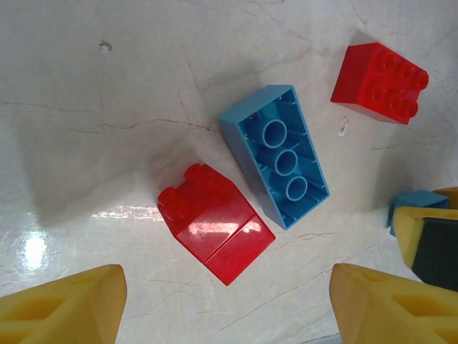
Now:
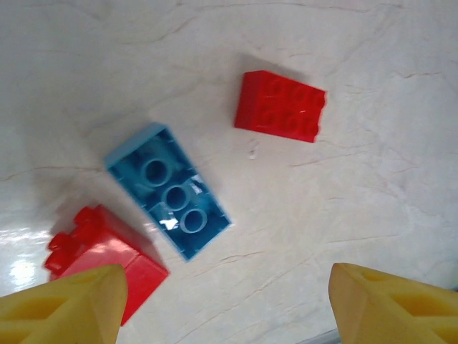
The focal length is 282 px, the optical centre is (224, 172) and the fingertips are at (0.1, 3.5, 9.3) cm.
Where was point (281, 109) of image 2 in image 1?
[388, 85]
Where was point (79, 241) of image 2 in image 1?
[203, 193]
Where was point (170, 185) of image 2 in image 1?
[283, 149]
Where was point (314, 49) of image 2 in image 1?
[412, 29]
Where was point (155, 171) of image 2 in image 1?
[269, 134]
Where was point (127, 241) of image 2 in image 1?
[245, 199]
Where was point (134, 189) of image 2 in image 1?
[252, 148]
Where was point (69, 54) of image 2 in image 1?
[201, 7]
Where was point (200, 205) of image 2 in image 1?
[304, 173]
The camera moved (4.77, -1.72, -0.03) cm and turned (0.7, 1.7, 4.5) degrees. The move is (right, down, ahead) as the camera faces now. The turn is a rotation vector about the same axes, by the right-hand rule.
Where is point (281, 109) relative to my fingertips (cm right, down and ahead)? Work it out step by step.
Match in image 1: (388, 85)
Lens distortion: small
Corrected for the turn = (388, 85) rotated by (-0.7, -1.7, -4.5) degrees = (369, 78)
Disparity in x = 369 − 281 = 88 px
Pixels from centre = 369 − 224 = 145 px
Depth = (focal length × move right − pixels from centre × move ahead) ÷ disparity = (282 × 4.77 − 145 × (-0.03)) ÷ 88 = (1345.14 − (-4.35)) ÷ 88 = 1349.49 ÷ 88 = 15.3 cm
Right of the camera = (x − centre x) × depth ÷ focal length = (281 − 224) × 15.3 ÷ 282 = 3.1 cm
Down from the camera = (y − centre y) × depth ÷ focal length = (109 − 172) × 15.3 ÷ 282 = -3.4 cm
Offset = (right, down, depth) − fingertips = (3.1, -3.4, 15.3) − (0.1, 3.5, 9.3) = (3.0, -6.9, 6.0) cm
If I closed now, would that point be between the fingertips? no
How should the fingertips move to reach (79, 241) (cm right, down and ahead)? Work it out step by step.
Match in image 1: (203, 193)
Lens distortion: small
Corrected for the turn = (203, 193) rotated by (-0.7, -1.7, -4.5) degrees = (196, 198)
Disparity in x = 196 − 79 = 117 px
Pixels from centre = 196 − 224 = -28 px
Depth = (focal length × move right − pixels from centre × move ahead) ÷ disparity = (282 × 4.77 − (-28) × (-0.03)) ÷ 117 = (1345.14 − 0.84) ÷ 117 = 1344.3 ÷ 117 = 11.5 cm
Right of the camera = (x − centre x) × depth ÷ focal length = (79 − 224) × 11.5 ÷ 282 = -5.9 cm
Down from the camera = (y − centre y) × depth ÷ focal length = (241 − 172) × 11.5 ÷ 282 = 2.8 cm
Offset = (right, down, depth) − fingertips = (-5.9, 2.8, 11.5) − (0.1, 3.5, 9.3) = (-6.0, -0.7, 2.2) cm
If I closed now, would that point be between the fingertips? no
